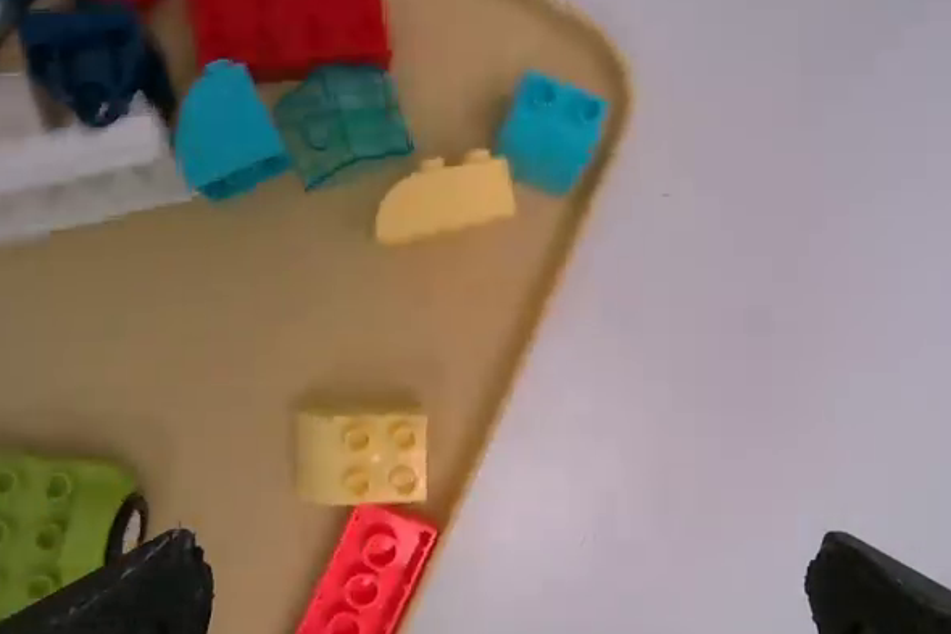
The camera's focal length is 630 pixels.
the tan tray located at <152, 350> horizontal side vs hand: left
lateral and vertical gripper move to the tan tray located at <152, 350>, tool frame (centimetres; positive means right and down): [-12.7, 3.0]
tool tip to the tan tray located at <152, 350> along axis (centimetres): 13.1
